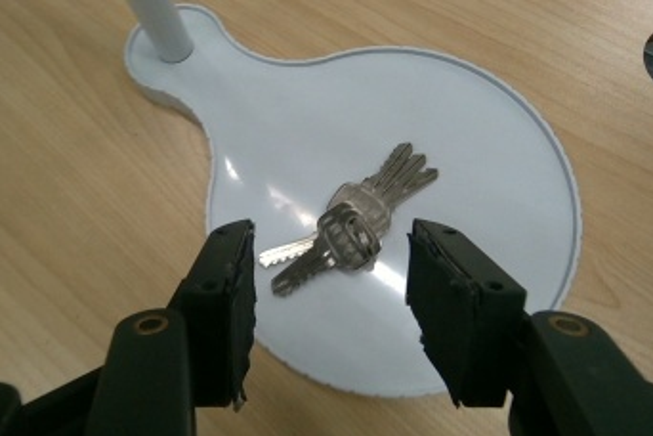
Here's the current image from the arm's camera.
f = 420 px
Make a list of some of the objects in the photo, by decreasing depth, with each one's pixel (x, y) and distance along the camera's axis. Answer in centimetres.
- white lamp base: [283, 134], 20.9 cm
- metal key bunch: [348, 236], 18.1 cm

